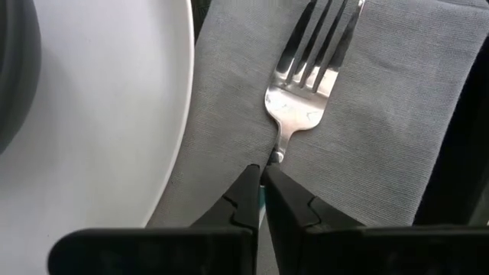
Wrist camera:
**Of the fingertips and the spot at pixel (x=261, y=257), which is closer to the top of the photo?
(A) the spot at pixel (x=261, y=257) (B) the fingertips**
(B) the fingertips

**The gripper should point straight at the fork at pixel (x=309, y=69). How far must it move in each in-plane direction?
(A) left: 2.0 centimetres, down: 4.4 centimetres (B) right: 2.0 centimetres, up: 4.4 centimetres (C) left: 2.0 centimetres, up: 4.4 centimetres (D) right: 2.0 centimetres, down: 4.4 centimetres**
(B) right: 2.0 centimetres, up: 4.4 centimetres

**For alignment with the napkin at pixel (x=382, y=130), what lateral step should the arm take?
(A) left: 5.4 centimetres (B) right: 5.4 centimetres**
(B) right: 5.4 centimetres

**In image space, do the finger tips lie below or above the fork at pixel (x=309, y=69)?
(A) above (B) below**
(B) below

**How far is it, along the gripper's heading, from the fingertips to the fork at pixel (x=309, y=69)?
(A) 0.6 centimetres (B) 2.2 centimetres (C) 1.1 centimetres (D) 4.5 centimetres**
(B) 2.2 centimetres

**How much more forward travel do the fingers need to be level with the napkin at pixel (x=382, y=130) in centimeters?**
1.3 centimetres

